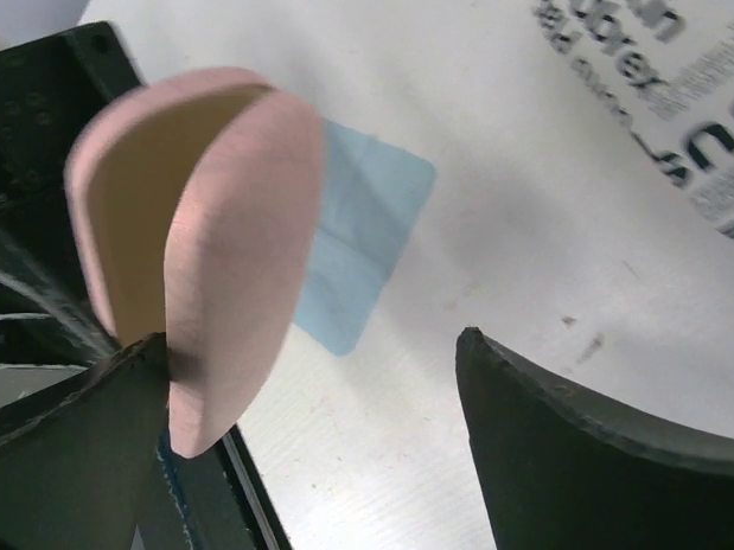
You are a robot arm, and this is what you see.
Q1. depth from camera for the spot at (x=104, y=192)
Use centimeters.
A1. 11.0 cm.

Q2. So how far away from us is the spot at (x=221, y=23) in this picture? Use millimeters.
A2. 424 mm.

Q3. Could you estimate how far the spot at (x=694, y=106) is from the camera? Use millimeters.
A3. 208 mm.

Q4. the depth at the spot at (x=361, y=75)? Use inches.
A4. 13.4 in.

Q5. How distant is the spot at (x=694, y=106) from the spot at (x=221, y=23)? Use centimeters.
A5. 36.3 cm.

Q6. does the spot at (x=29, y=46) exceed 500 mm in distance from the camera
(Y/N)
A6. N.

